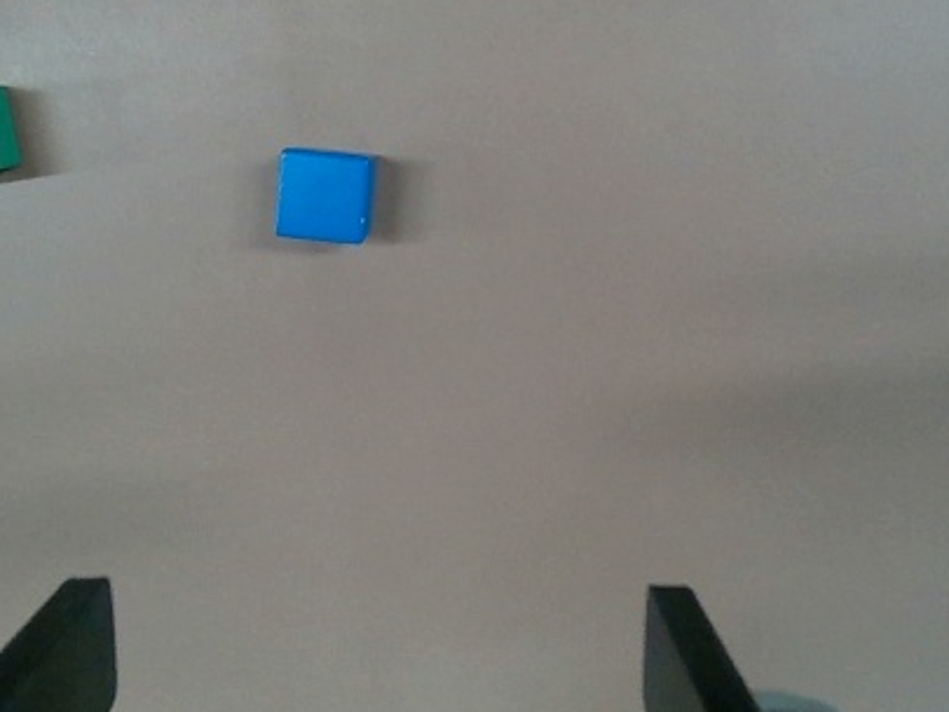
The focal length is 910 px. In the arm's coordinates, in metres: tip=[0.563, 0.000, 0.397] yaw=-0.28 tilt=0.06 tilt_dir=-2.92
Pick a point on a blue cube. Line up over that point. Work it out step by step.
Blue cube: pixel (324, 197)
Spot straight below the gripper: (456, 282)
Error right in the picture ≈ -0.072 m
Error up in the picture ≈ 0.054 m
Picture right, in the arm's axes = (cos(yaw), sin(yaw)) = (cos(-0.28), sin(-0.28)) = (0.961, -0.276)
Picture up, in the arm's axes = (-sin(yaw), cos(yaw)) = (0.276, 0.961)
Move = error right * picture right + error up * picture up = -0.072 * (0.961, -0.276) + 0.054 * (0.276, 0.961) = (-0.054, 0.072) m
New position = tip + move = (0.563, 0.000) + (-0.054, 0.072) = (0.509, 0.072) m
Length of the move = sqrt((-0.054)^2 + 0.072^2) = 0.090 m
Lined up to begin with (within 0.02 m)? 0.090 >= 0.02, so no
